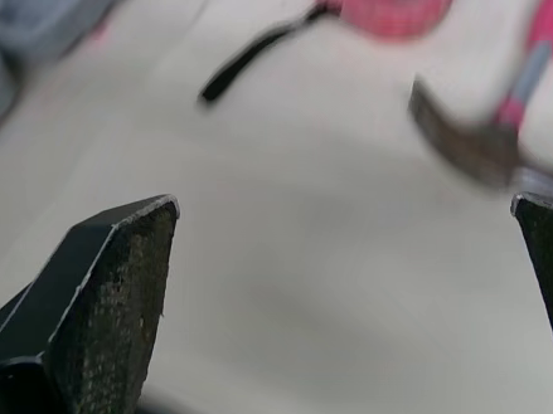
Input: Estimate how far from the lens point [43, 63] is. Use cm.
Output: approx. 21.8 centimetres
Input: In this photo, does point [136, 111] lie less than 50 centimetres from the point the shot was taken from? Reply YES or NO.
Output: YES
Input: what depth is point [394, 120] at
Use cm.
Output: approx. 19.6 centimetres
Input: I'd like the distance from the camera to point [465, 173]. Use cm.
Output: approx. 18.0 centimetres
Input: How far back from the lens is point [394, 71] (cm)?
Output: approx. 20.8 centimetres
